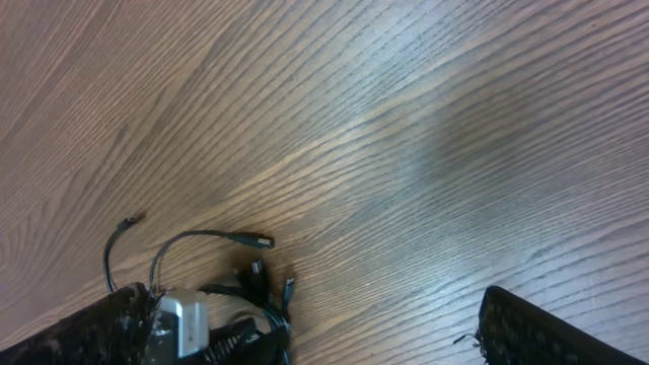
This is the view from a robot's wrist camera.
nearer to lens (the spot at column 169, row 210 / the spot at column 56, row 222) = spot at column 169, row 210
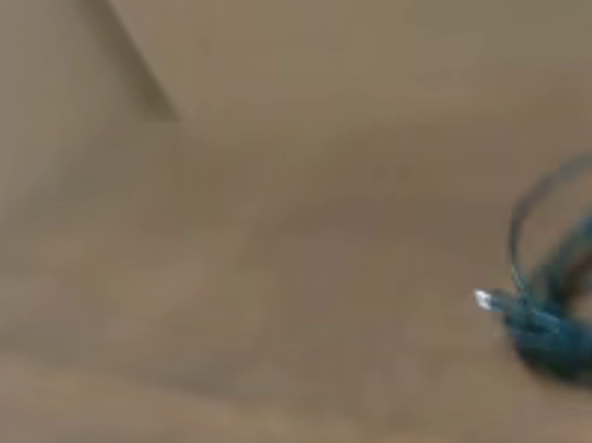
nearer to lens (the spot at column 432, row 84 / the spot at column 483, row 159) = spot at column 483, row 159
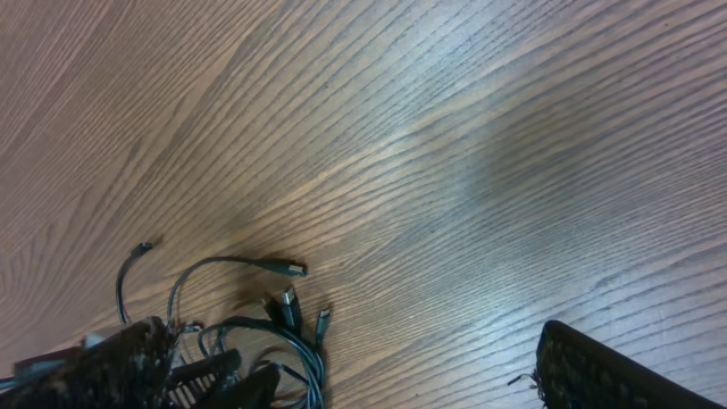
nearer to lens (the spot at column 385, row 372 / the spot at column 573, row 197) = spot at column 573, row 197
